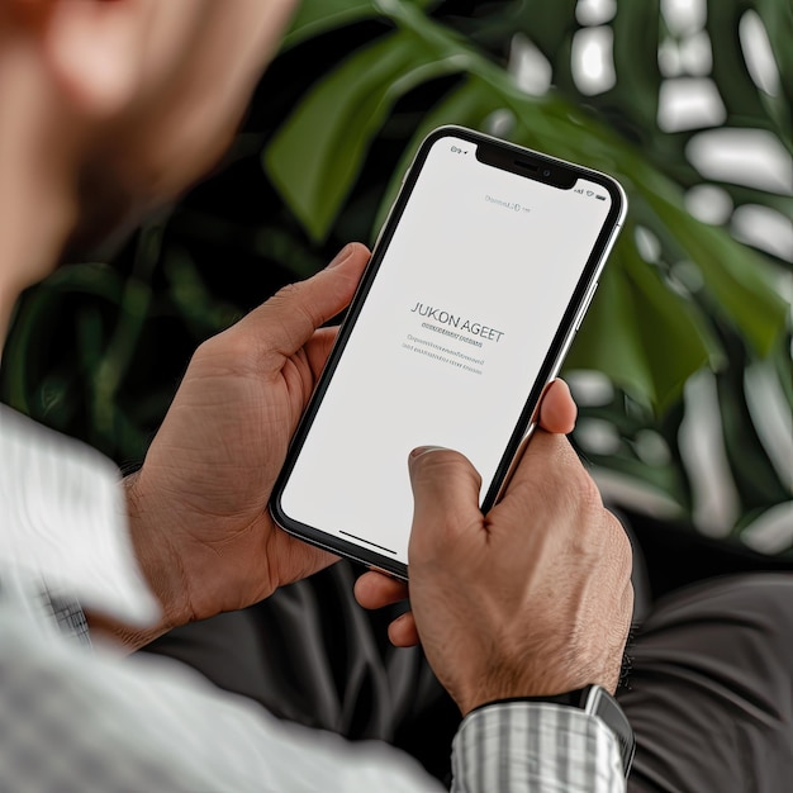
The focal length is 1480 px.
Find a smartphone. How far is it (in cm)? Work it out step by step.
Pixel: (449, 336)
Edge pixels: (323, 545), (551, 157)
Span in pixels = sqrt((551 - 323)^2 + (545 - 157)^2) = 450 px
Real span ≈ 14.7 cm
Depth = focal length * real span / span in pixels = 1480 * 14.7 / 450 = 48.3 cm
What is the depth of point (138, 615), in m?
0.491
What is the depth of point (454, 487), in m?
0.432
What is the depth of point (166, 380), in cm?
57.7
